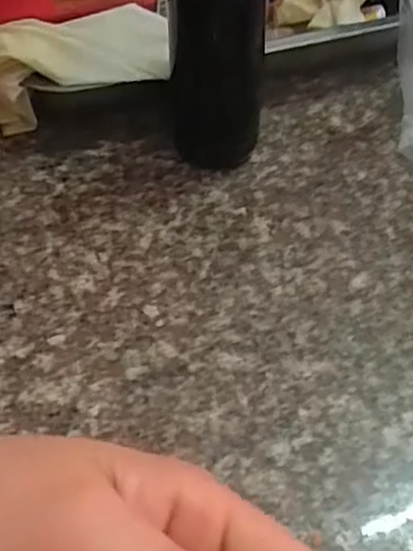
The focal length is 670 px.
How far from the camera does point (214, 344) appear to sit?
0.375 m

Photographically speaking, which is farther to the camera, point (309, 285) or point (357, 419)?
point (309, 285)

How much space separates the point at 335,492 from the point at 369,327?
9.7 centimetres

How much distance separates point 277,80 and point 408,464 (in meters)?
0.319

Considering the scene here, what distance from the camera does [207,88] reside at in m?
0.477

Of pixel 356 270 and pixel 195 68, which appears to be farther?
pixel 195 68

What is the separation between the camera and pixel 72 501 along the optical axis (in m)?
0.167

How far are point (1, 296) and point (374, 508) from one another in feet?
0.764

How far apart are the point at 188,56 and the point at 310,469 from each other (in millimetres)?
270

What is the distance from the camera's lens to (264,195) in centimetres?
44.8

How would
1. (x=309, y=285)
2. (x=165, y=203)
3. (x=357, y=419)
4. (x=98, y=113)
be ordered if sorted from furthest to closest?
(x=98, y=113)
(x=165, y=203)
(x=309, y=285)
(x=357, y=419)

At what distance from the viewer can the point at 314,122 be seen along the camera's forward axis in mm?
498

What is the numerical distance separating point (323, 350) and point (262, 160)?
15.8 centimetres

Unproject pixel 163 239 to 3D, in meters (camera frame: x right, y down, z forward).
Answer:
(-0.027, -0.023, 0.424)

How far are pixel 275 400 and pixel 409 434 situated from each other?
6.7 cm

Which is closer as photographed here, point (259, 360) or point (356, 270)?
point (259, 360)

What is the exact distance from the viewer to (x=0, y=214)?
1.444 feet

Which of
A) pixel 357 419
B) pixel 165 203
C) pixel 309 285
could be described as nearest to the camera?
pixel 357 419

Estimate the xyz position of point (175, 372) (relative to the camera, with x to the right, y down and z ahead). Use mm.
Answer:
(-17, 51, 364)

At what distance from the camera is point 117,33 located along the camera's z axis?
467mm

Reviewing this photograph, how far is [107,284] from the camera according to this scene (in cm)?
40.1

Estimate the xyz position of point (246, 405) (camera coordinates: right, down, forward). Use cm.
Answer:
(2.1, 6.6, 35.1)

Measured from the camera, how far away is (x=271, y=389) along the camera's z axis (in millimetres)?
357
